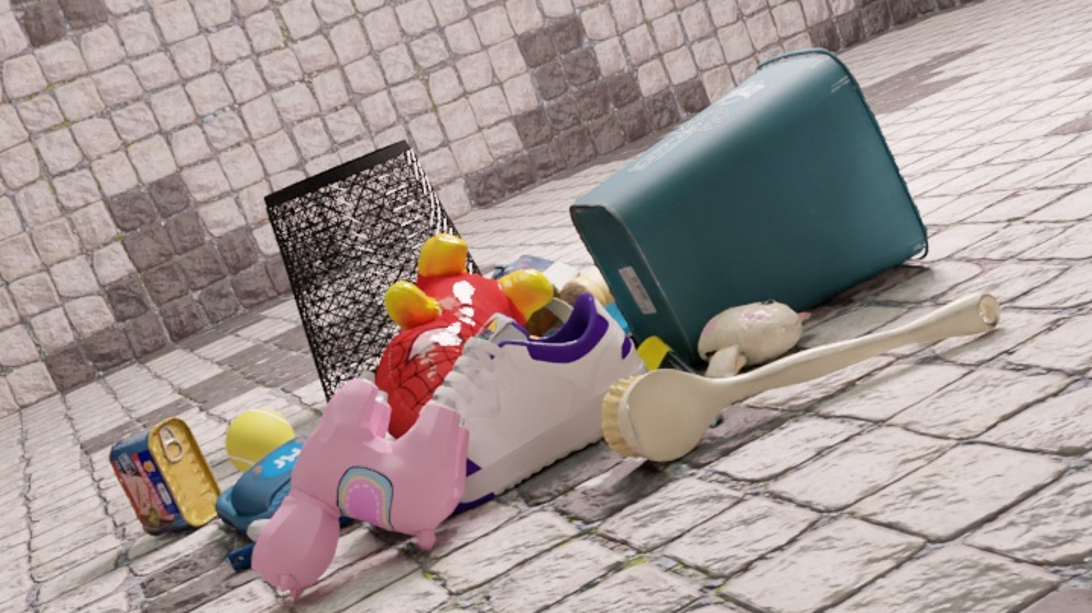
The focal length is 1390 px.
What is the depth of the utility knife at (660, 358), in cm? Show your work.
Opposite edges: (643, 340), (721, 424)
Real size across the view ≈ 8.5 cm
Size in the image = sqrt((721 - 643)^2 + (424 - 340)^2) = 115 px
Depth = focal length * real size / size in the image = 1390 * 8.5 / 115 = 102.7 cm
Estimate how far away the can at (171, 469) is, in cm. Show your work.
Opposite edges: (143, 432), (192, 529)
Real size across the view ≈ 9.9 cm
Size in the image = sqrt((192 - 143)^2 + (529 - 432)^2) = 109 px
Depth = focal length * real size / size in the image = 1390 * 9.9 / 109 = 126.2 cm
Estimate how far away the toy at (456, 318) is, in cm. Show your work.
Opposite edges: (388, 431), (552, 284)
Real size across the view ≈ 18.1 cm
Size in the image = sqrt((552 - 388)^2 + (431 - 284)^2) = 220 px
Depth = focal length * real size / size in the image = 1390 * 18.1 / 220 = 114.4 cm
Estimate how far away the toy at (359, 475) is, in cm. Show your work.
Opposite edges: (384, 394), (279, 593)
Real size across the view ≈ 15.2 cm
Size in the image = sqrt((384 - 279)^2 + (593 - 394)^2) = 225 px
Depth = focal length * real size / size in the image = 1390 * 15.2 / 225 = 93.9 cm
